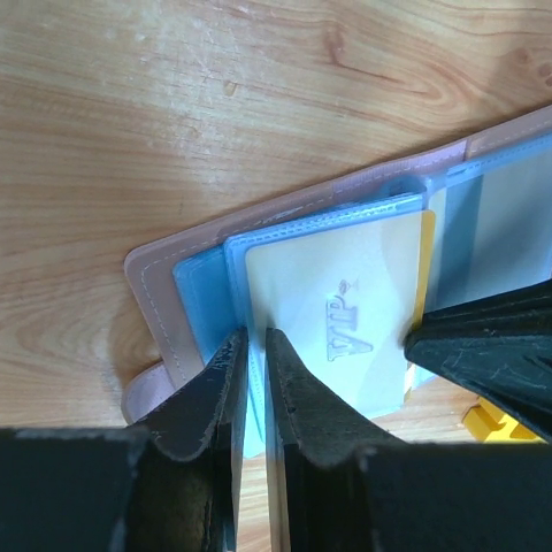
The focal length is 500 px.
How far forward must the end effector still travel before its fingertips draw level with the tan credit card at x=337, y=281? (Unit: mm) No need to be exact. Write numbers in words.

twelve millimetres

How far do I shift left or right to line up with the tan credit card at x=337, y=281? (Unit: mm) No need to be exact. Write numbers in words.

right by twenty-four millimetres

